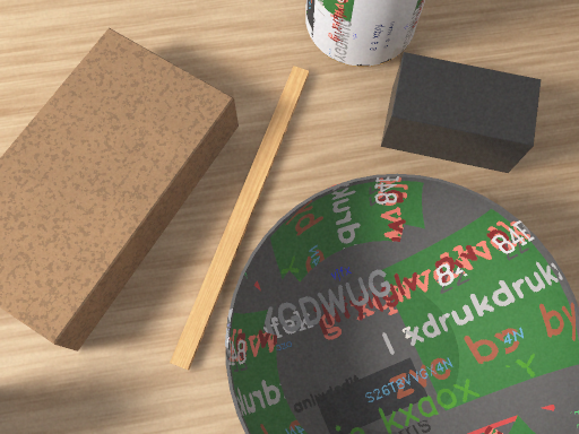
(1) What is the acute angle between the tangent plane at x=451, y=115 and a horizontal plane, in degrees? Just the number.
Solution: 0
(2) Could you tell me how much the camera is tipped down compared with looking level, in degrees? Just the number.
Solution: 72
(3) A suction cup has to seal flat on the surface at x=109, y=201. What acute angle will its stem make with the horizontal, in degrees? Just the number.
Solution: 90
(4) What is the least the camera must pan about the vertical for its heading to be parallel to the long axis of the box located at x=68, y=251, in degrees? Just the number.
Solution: 31
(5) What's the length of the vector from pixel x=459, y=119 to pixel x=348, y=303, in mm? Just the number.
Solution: 109
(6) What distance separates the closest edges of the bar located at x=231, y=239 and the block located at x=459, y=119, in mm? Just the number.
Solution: 49
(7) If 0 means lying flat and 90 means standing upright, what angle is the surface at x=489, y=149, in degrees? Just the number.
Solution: 90
